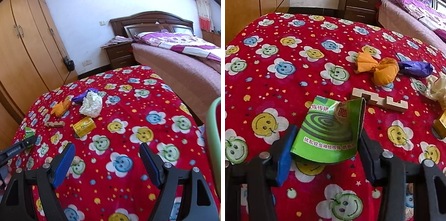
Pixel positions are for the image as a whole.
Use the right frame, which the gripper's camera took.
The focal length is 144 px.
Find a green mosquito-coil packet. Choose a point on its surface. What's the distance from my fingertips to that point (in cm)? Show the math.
Where the fingertips would meet: at (327, 128), depth ~ 13.1 cm
Green mosquito-coil packet: at (329, 130), depth ~ 10.8 cm
Forward = object depth - fingertip depth = 10.8 - 13.1 = -2.3 cm
Right of the fingertips ~ 0.2 cm
Down from the fingertips ~ -0.4 cm
Straight-line distance = sqrt(forward**2 + right**2 + down**2) = sqrt((-2.3)**2 + 0.2**2 + (-0.4)**2) = 2.3 cm
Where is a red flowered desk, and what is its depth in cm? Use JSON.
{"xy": [273, 85], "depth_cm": 16.9}
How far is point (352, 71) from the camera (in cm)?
20.6
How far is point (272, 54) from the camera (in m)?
0.21
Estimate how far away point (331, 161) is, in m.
0.09
